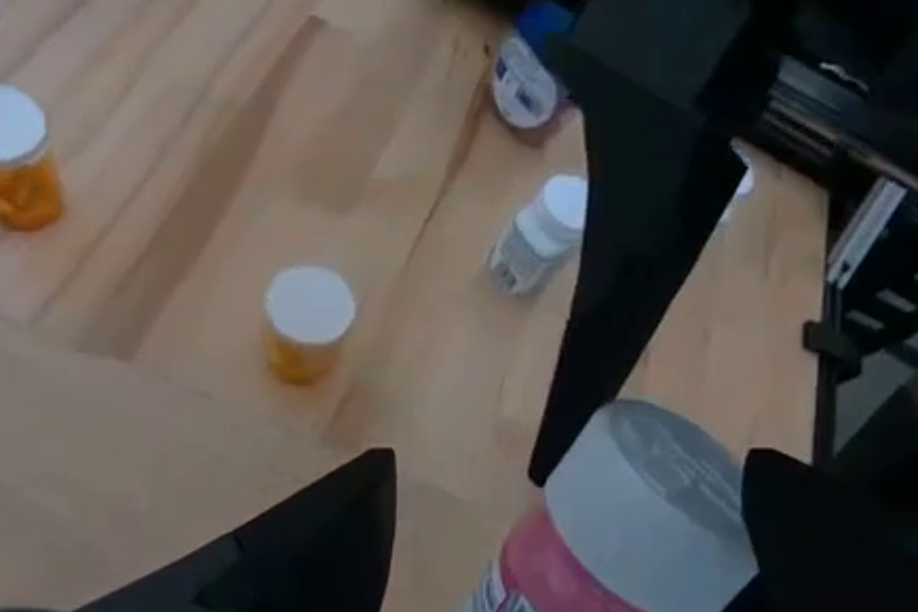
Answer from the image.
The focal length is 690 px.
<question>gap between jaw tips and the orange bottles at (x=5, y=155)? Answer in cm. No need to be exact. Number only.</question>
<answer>35</answer>
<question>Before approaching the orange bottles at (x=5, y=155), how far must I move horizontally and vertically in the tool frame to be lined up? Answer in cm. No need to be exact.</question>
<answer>25 to the left; 4 up</answer>
